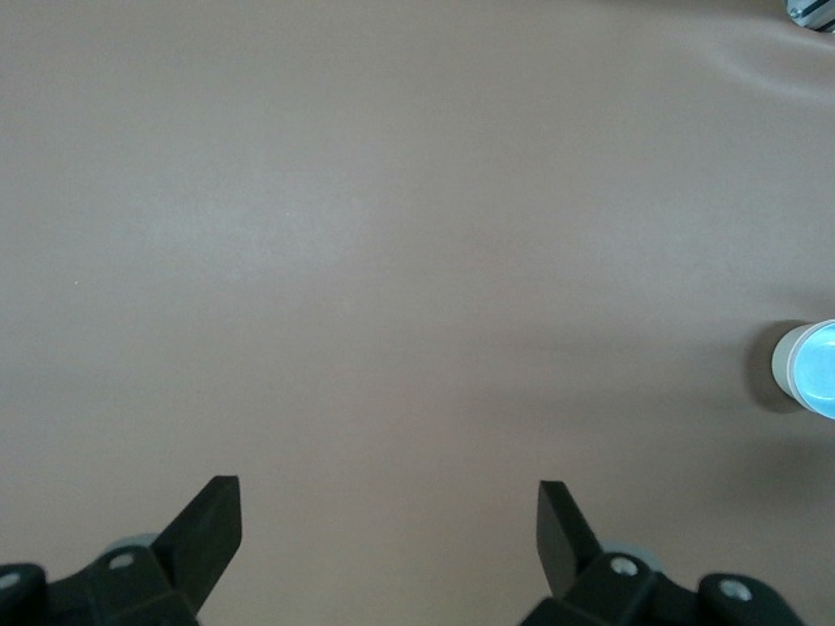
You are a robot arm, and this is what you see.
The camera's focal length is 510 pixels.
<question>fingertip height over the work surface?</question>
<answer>48.4 cm</answer>
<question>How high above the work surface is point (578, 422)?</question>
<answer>0.0 cm</answer>
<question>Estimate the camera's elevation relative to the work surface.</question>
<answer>64.4 cm</answer>
